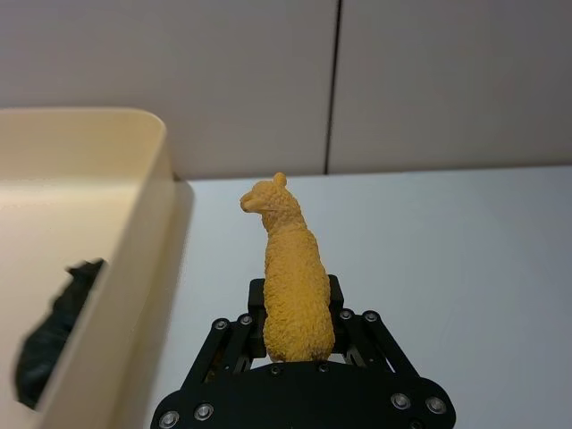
How far into the scene is point (254, 40), counting from the camera in centimetres? Return JSON.
Answer: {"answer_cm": 29.9}
Depth check: is the alpaca seen at (293, 277) in front of point (251, 22) from the camera's point of view? Return JSON.
Answer: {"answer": true}
Check whether the distance from the camera to point (155, 59) exceeds 20 cm. Return JSON.
Answer: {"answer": true}
I'm wondering how far the alpaca seen at (293, 277) is from point (251, 22). Give it in centimetres. Return JSON.
Answer: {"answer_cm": 23.5}
Quick one: depth of point (299, 17) in centimetres? Return JSON.
Answer: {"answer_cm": 29.0}
How far are point (388, 246) and point (254, 40) from each other in centimetres? Return JSON.
Answer: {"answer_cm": 21.3}
